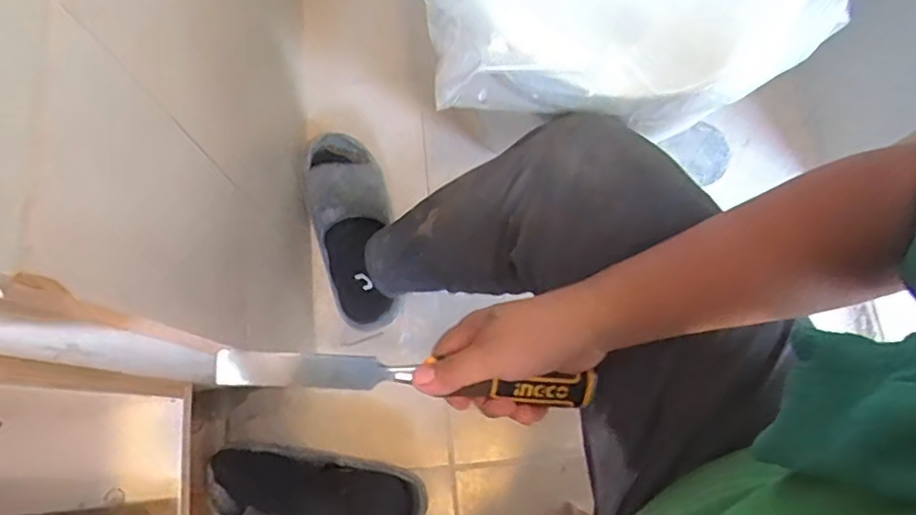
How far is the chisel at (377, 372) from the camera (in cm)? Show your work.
Opposite edges: (214, 364), (594, 391)
True size ~ 27.6 cm
Apparent size = sqrt((594 - 214)**2 + (391 - 364)**2) = 381 px
Focal length ~ 590 px
Depth = focal length * true size / apparent size = 590 * 27.6 / 381 = 42.7 cm
